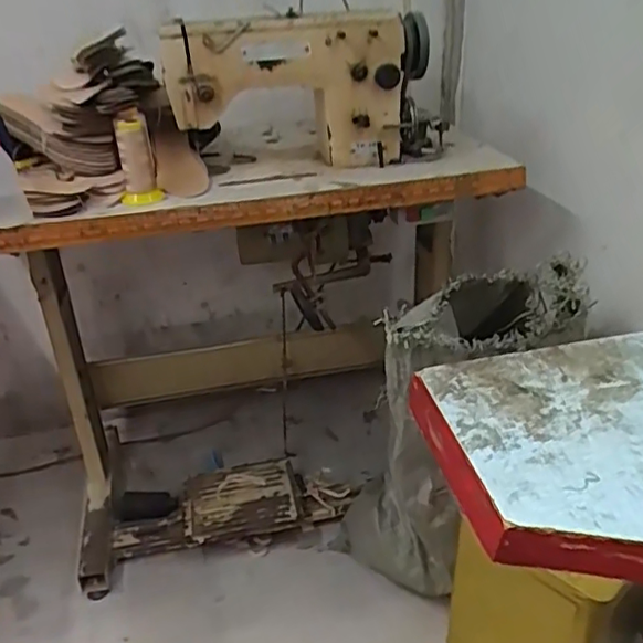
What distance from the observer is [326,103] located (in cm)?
102.6

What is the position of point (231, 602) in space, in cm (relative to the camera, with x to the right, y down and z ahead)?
(-16.8, 52.6, 120.0)

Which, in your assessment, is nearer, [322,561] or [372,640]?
[372,640]

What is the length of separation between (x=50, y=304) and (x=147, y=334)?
374 millimetres

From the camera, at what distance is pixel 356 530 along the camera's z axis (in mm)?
1270

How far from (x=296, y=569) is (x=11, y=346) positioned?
809mm

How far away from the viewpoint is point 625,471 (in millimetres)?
422

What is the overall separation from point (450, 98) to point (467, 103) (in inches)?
1.72

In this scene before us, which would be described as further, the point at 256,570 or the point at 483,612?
the point at 256,570

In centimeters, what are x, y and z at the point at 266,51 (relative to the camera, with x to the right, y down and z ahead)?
(-7.9, -38.8, 93.5)

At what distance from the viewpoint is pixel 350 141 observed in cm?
107.1

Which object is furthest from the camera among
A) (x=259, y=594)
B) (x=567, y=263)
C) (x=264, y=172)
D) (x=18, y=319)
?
(x=18, y=319)

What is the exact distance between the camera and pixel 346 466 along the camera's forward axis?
4.868 feet

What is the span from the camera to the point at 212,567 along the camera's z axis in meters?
1.259

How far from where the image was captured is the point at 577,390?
50.1 cm

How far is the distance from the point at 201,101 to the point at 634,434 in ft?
2.599

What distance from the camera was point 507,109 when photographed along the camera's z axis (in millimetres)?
1446

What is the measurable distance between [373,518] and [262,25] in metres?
0.874

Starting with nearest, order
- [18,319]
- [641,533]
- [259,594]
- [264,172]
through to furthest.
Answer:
[641,533], [264,172], [259,594], [18,319]

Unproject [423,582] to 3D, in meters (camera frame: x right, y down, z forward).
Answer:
(0.181, 0.463, 1.134)

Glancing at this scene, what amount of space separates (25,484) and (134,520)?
34.4cm

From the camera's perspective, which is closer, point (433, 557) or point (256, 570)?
point (433, 557)

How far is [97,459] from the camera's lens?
55.53 inches
